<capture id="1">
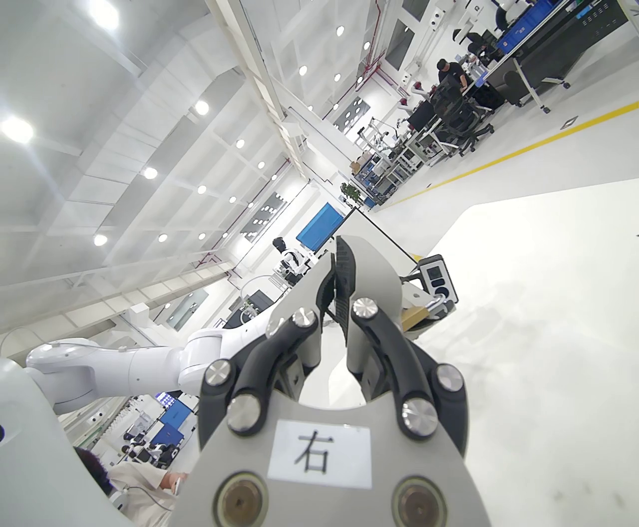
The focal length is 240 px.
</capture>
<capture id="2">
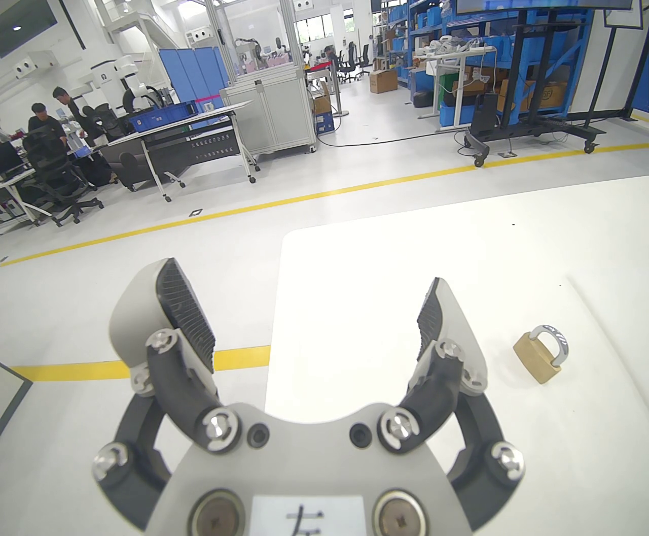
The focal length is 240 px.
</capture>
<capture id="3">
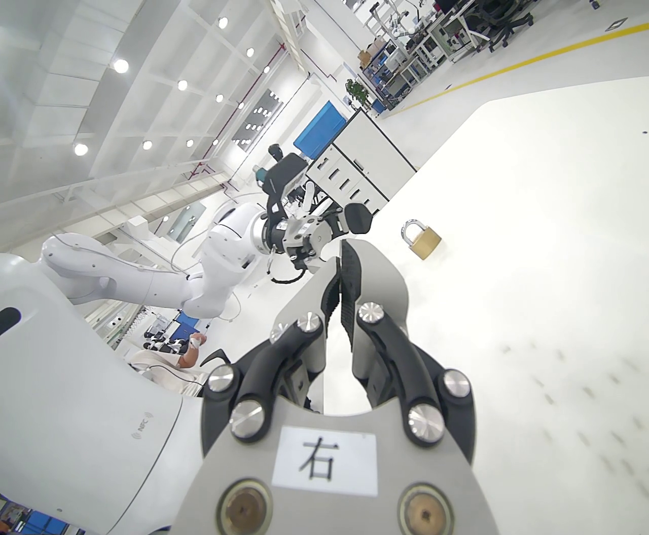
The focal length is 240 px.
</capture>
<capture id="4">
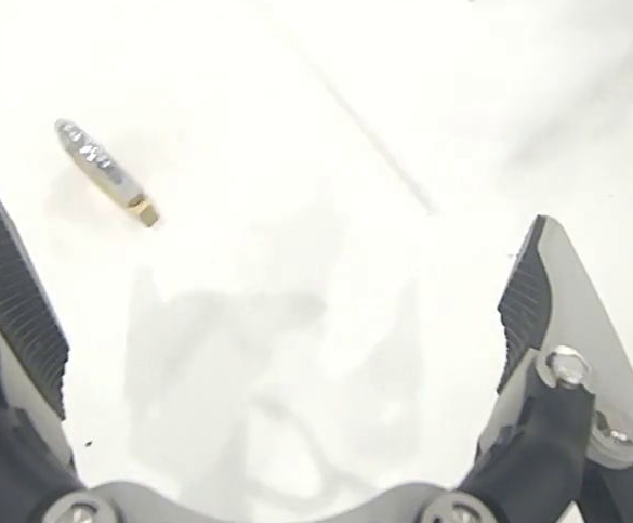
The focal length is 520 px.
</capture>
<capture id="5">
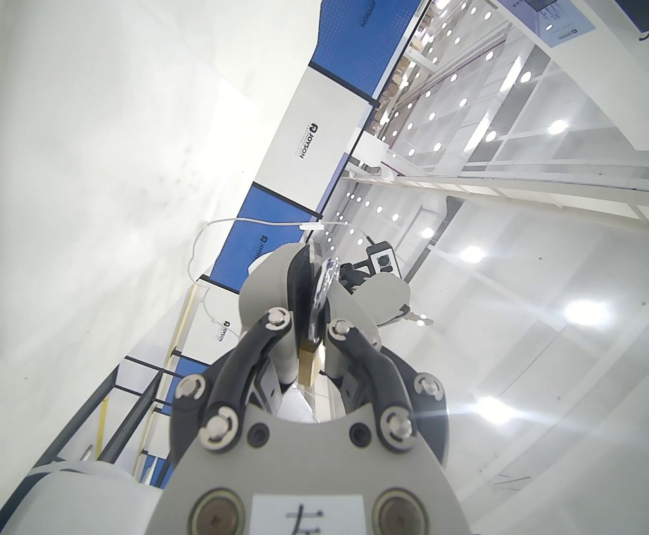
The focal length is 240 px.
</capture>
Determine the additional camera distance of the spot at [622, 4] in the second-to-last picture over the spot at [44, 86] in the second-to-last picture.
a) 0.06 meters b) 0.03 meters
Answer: a)
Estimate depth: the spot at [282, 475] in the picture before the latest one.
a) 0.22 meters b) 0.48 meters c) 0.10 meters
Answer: a)
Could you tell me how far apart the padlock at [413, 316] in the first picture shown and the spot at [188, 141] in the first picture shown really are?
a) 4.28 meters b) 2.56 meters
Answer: a)
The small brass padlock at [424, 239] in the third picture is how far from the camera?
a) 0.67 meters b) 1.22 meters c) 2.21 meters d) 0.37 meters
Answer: d)
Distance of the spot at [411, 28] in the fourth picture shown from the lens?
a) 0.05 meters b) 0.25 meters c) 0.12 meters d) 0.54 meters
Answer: b)
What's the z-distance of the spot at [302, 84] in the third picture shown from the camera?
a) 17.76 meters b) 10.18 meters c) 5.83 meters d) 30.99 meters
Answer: c)
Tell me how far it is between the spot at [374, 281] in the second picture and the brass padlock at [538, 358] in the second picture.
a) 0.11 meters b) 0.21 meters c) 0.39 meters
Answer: b)
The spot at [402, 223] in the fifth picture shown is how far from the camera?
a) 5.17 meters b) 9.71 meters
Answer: b)
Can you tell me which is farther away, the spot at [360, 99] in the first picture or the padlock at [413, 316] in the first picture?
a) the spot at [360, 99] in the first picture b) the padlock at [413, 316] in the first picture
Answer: a)
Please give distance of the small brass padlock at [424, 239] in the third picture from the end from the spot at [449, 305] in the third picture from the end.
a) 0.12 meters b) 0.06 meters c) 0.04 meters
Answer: a)
